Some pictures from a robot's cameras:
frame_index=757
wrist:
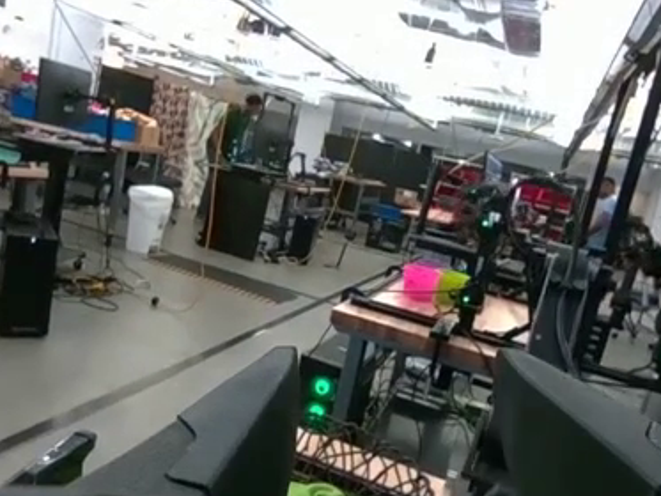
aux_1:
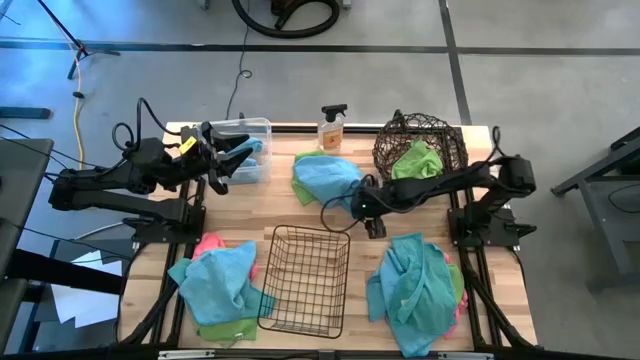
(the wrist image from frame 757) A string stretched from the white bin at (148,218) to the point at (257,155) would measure one hundred twenty-eight centimetres.
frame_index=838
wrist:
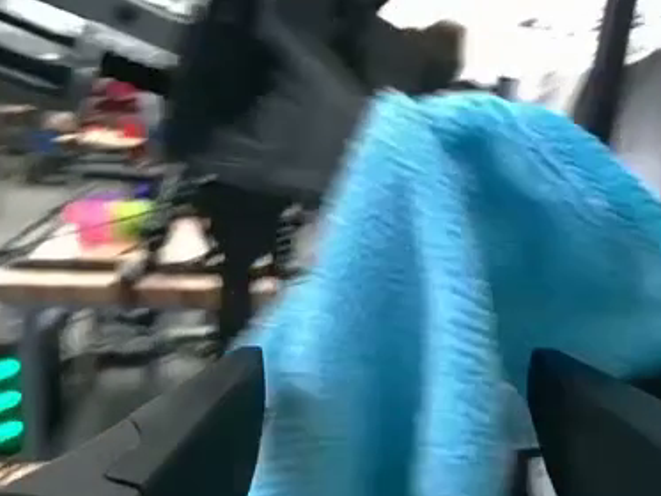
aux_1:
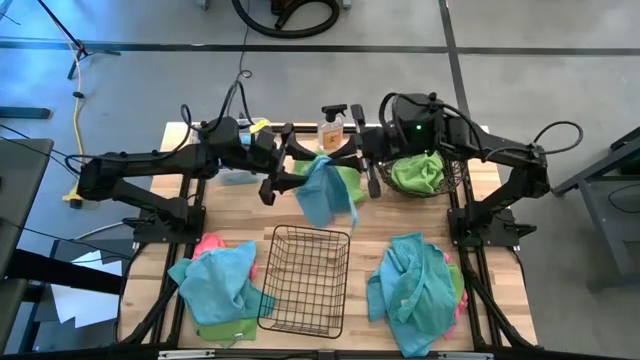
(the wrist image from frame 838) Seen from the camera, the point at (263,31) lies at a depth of sixteen centimetres.
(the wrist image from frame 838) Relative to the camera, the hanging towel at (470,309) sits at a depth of ten centimetres.
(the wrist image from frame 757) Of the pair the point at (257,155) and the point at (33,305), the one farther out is the point at (257,155).
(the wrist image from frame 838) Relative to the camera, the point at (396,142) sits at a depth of eleven centimetres.
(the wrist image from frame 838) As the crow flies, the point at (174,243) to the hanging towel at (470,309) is one hundred ninety-one centimetres.
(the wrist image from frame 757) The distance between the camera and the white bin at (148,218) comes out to five hundred fifty-five centimetres.
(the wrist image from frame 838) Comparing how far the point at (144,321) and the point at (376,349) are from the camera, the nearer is the point at (376,349).
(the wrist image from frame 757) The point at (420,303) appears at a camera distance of two hundred fourteen centimetres.
